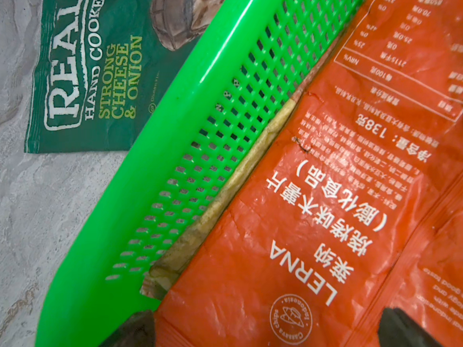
how far forward along the approach axis is the dark green bag at column 119, row 36 relative to the finger tips Answer: 20.9 cm
how far forward along the approach axis is the orange-red bag at column 403, row 156 relative to the finger tips Answer: 7.1 cm
Quick one: is the orange-red bag at column 403, row 156 leftward of the tool tip? True or false? Answer: false
lateral delta fingertips to the dark green bag at column 119, row 36 Answer: 13.6 cm to the left
Does the hand have to go higher or lower in its camera image to point at the dark green bag at column 119, row 36? Answer: up
